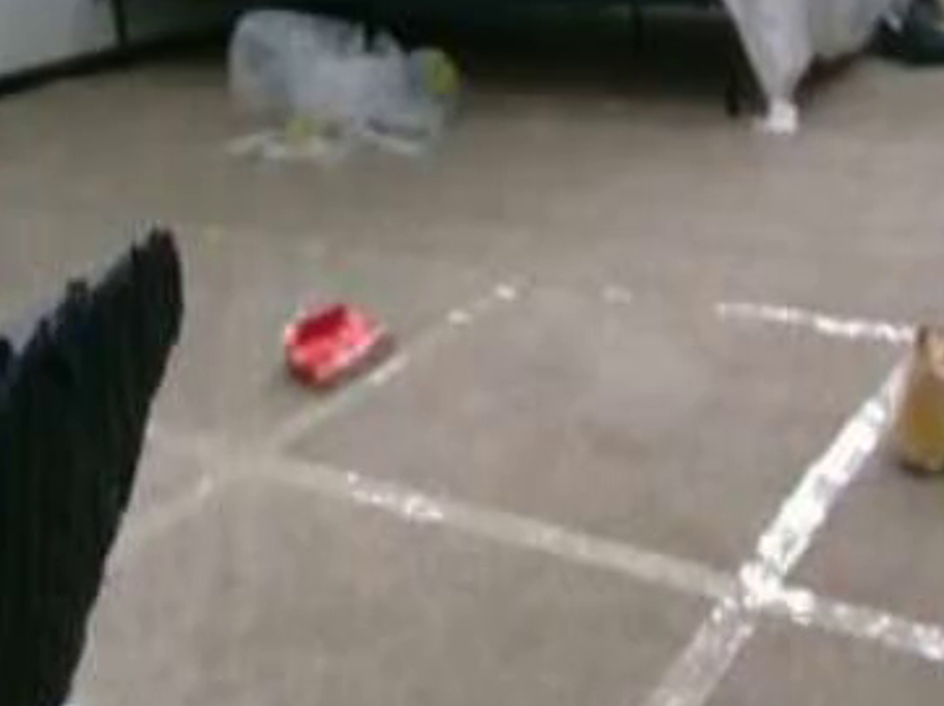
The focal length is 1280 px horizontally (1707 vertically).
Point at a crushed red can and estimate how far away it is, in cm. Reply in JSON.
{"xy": [333, 343], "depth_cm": 162.2}
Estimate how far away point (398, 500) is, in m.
1.326
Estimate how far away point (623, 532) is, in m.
1.249
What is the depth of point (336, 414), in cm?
153.1
